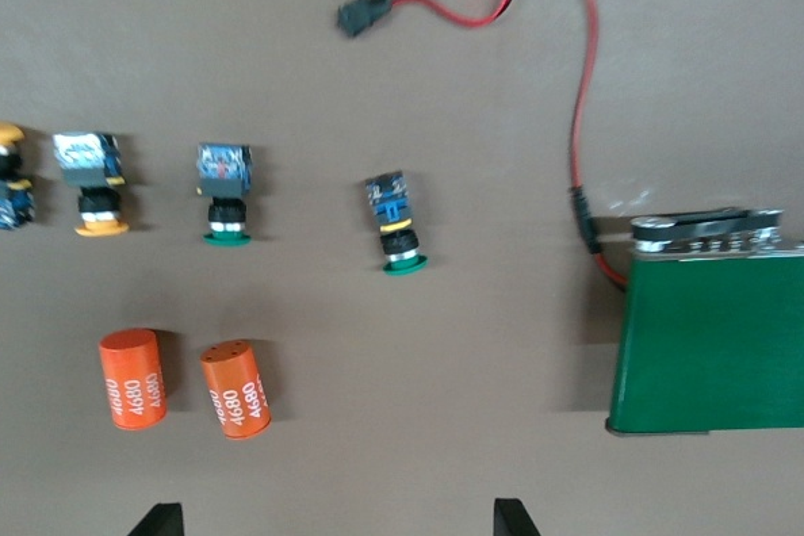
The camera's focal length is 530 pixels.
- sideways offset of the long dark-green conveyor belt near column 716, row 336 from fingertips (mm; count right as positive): +273
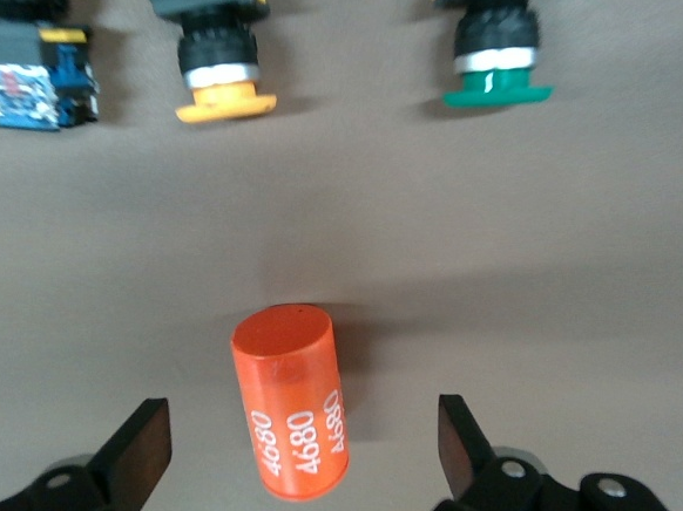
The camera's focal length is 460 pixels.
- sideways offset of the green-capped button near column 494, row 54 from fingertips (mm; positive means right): +65
